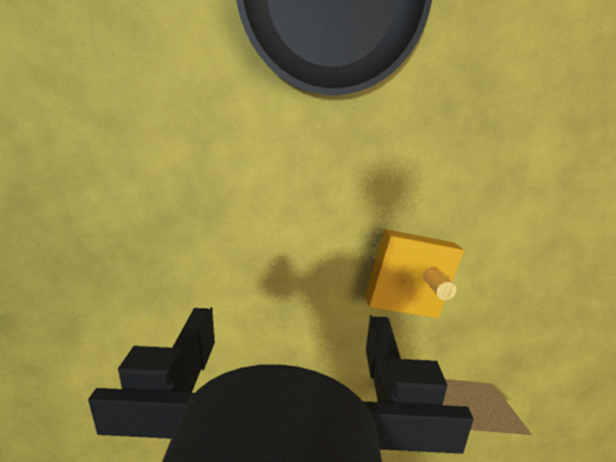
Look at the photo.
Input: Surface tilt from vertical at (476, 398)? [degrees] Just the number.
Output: 0
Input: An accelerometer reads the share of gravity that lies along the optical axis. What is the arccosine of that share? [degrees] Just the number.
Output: 19
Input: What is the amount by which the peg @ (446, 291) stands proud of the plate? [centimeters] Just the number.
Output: 3.1
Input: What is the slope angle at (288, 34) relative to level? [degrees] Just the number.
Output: 0
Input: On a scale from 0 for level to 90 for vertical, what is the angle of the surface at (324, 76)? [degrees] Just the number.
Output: 31
